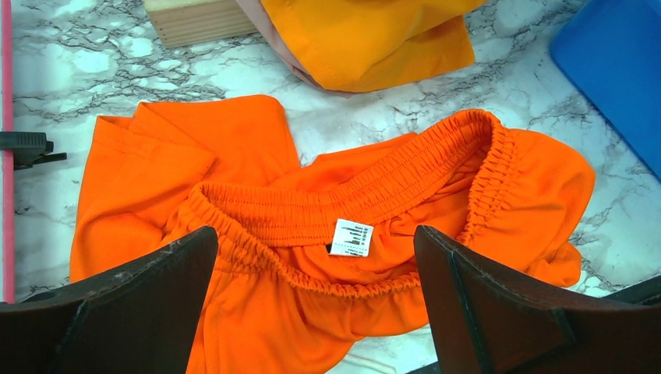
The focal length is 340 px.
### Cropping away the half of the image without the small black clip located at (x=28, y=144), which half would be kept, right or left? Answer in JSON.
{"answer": "left"}

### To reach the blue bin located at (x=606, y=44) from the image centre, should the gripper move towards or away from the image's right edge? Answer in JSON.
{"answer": "towards"}

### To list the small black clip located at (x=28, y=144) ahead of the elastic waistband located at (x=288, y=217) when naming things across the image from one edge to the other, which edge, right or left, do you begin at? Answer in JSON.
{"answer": "left"}

